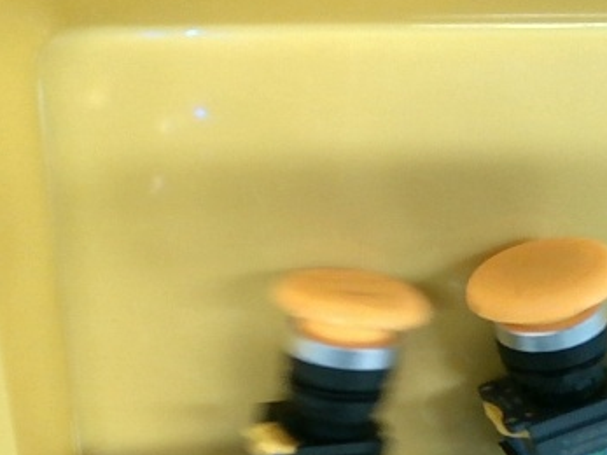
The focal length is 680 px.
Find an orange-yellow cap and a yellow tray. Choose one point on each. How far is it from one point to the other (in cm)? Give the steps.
Orange-yellow cap: at (347, 307), depth ≈ 18.6 cm
Yellow tray: at (168, 105), depth ≈ 17.7 cm
Offset across the image ≈ 7.1 cm
Depth offset = 18.6 - 17.7 = 0.9 cm
Straight-line distance = sqrt(offset across the image^2 + depth offset^2) = sqrt(7.1^2 + 0.9^2) = 7.2 cm
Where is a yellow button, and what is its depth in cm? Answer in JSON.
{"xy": [546, 284], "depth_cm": 17.8}
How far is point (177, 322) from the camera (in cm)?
19.9
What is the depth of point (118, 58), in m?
0.172
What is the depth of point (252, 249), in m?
0.193
